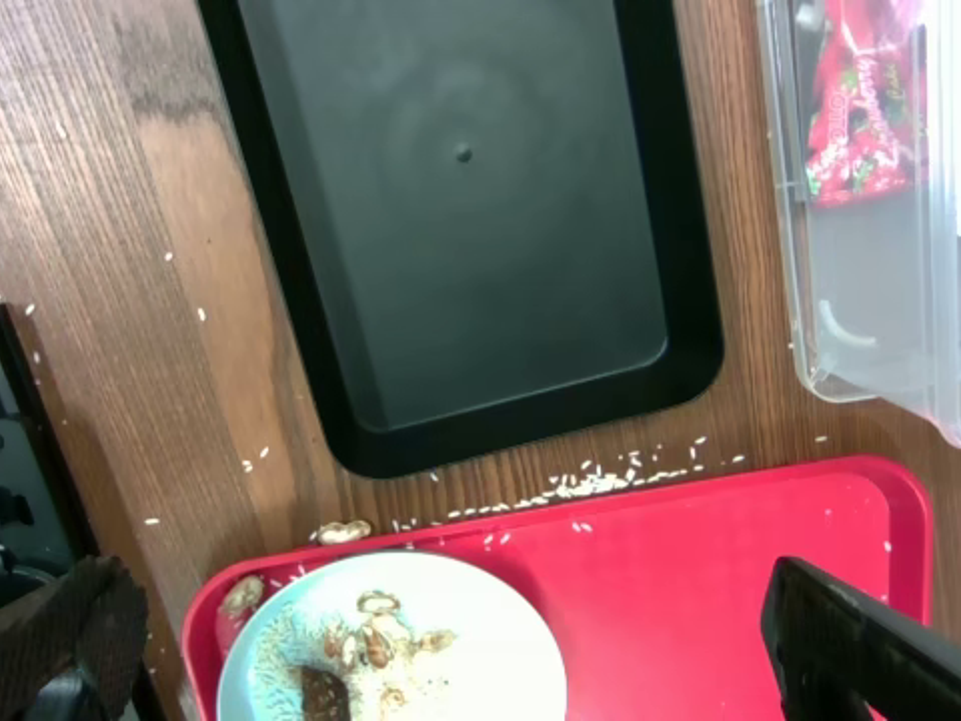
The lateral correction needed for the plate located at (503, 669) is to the right.
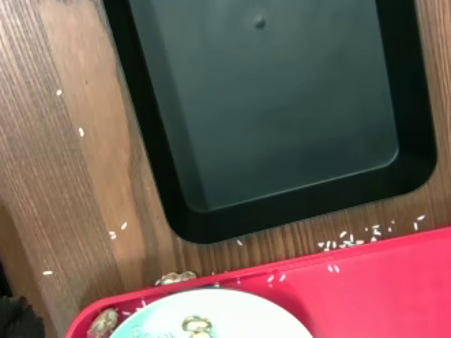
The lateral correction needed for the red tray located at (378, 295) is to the right.
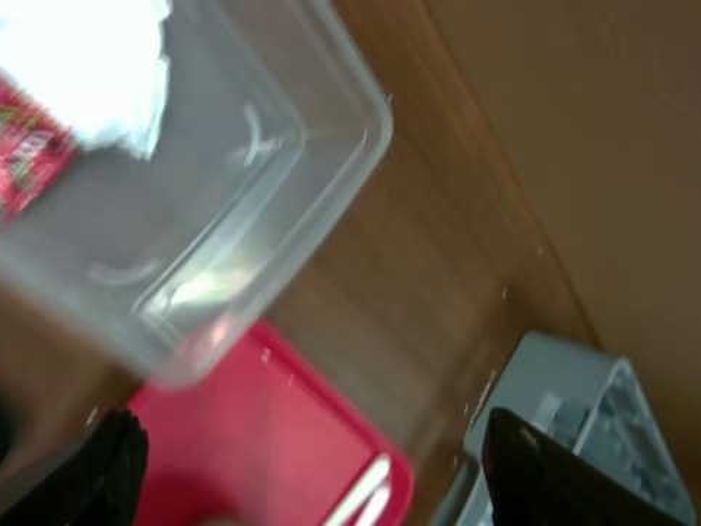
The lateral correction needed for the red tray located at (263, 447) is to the left.
